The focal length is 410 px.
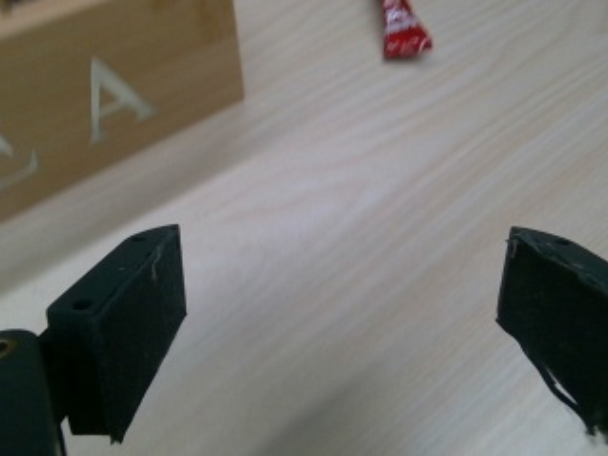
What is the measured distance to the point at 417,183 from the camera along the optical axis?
0.651ft

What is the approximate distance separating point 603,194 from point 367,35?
15.8 centimetres

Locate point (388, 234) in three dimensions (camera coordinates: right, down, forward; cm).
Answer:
(3.8, 0.3, 18.4)

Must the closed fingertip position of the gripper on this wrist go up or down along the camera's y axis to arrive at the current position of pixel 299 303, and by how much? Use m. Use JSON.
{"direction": "down", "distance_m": 0.023}

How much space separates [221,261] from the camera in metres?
0.18

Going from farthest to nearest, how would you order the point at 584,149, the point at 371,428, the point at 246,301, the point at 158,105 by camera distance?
the point at 584,149 → the point at 158,105 → the point at 246,301 → the point at 371,428

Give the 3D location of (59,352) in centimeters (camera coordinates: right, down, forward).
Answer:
(-3.9, 2.0, 6.5)

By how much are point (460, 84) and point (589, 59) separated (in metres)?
0.09

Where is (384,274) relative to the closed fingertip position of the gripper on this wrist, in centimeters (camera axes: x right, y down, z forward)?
(2.4, 1.2, 6.1)

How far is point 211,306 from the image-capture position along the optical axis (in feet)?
0.54

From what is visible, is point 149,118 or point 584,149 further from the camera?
point 584,149

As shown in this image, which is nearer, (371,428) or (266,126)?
(371,428)

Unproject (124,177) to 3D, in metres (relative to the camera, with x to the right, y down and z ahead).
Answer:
(-0.085, -0.024, 0.196)

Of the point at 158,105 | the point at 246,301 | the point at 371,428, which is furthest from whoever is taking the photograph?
the point at 158,105

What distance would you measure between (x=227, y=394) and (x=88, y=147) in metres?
0.12

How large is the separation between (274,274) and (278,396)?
48 millimetres

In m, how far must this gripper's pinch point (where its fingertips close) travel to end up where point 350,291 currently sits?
0.06

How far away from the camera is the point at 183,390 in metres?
0.15

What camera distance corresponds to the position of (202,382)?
152 mm

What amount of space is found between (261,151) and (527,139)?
13.9cm

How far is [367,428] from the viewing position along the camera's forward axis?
0.14 metres

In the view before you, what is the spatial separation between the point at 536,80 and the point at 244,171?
17.8 cm

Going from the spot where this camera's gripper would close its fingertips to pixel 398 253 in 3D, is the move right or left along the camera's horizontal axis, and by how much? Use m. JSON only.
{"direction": "right", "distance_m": 0.031}

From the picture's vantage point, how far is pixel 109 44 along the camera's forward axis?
15.5 centimetres

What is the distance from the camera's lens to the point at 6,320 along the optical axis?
0.528 ft

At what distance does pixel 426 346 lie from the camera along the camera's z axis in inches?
6.28

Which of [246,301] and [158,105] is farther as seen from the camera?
[158,105]
